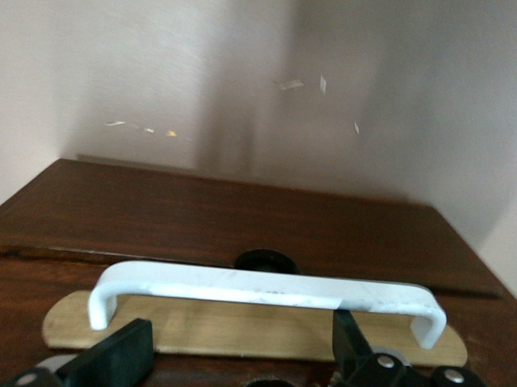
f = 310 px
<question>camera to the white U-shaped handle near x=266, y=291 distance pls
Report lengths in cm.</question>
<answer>13.3 cm</answer>
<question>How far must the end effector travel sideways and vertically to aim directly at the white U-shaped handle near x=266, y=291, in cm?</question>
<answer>Right: 1.3 cm and up: 2.5 cm</answer>
